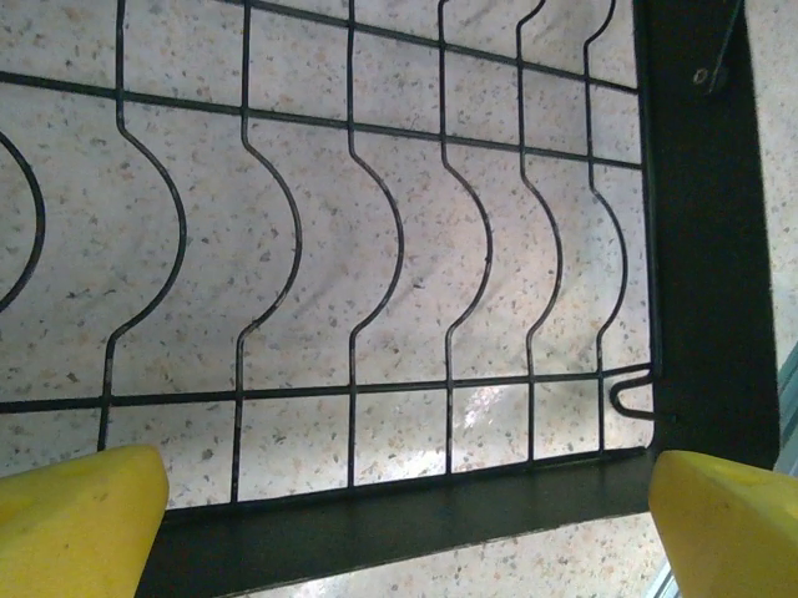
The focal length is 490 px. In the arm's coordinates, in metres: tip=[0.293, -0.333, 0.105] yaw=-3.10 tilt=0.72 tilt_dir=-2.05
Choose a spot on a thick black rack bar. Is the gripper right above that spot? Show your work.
Thick black rack bar: at (500, 505)
Spot straight below the gripper: (306, 422)
Gap right in the image: about 0.063 m
Gap up in the image: about -0.028 m
Image right, in the arm's axes = (cos(yaw), sin(yaw)) = (cos(-3.10), sin(-3.10)) = (-0.999, -0.042)
Image up, in the arm's axes = (-sin(yaw), cos(yaw)) = (0.042, -0.999)
Move = gap right * image right + gap up * image up = 0.063 * (-0.999, -0.042) + (-0.028) * (0.042, -0.999) = (-0.064, 0.025) m
New position = tip + move = (0.293, -0.333) + (-0.064, 0.025) = (0.229, -0.308) m
Length of the move = sqrt((-0.064)^2 + 0.025^2) = 0.069 m
Lined up (within 0.02 m)? 0.069 >= 0.02, so no
